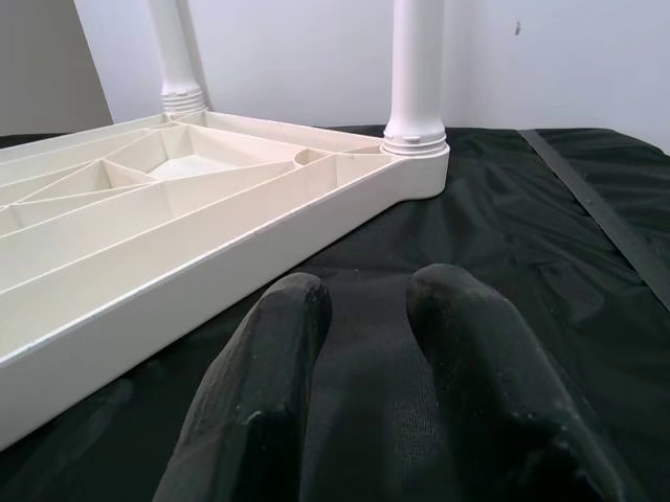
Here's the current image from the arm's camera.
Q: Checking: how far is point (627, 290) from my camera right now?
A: Around 20.7 cm
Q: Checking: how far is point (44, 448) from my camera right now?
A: Around 14.8 cm
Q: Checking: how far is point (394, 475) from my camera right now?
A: Around 12.6 cm
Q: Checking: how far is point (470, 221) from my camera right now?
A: Around 28.0 cm
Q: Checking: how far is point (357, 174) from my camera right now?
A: Around 30.6 cm
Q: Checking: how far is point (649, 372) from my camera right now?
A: Around 16.1 cm
